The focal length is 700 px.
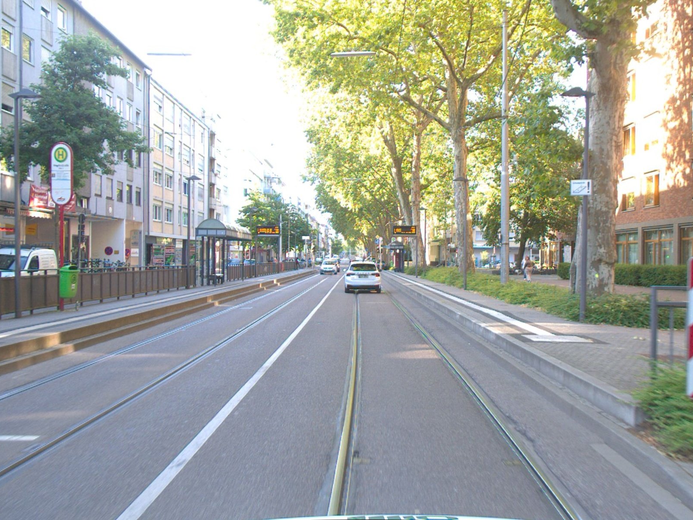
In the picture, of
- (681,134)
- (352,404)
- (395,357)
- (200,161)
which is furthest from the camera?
(200,161)

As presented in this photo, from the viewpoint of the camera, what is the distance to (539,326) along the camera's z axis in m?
12.3

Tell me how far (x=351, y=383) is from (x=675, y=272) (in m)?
27.4

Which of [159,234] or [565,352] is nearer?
[565,352]

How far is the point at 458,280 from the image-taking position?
32810 mm

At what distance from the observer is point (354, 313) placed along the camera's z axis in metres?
19.7

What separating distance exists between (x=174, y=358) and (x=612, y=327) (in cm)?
769

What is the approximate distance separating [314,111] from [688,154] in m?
28.0

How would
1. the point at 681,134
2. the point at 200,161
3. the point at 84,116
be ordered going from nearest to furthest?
the point at 84,116, the point at 681,134, the point at 200,161

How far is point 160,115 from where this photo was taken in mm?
57889

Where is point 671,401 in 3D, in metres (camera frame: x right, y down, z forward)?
(2.53, 1.05, 5.38)

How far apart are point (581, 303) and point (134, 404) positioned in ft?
33.0

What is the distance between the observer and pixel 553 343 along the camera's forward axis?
9744mm

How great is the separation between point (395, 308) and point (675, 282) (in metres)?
16.5

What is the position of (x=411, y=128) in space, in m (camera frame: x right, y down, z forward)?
(5.15, -10.00, 55.49)

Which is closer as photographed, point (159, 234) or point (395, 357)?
point (395, 357)

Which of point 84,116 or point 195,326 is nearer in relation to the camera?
point 195,326

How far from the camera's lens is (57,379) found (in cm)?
909

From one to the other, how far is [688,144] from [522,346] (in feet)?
95.7

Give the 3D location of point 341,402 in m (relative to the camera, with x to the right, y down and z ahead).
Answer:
(-0.06, 1.46, 7.51)

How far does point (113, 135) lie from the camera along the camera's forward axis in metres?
29.0

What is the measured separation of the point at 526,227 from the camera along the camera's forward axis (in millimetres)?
64194

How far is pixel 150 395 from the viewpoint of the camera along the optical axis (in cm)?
793
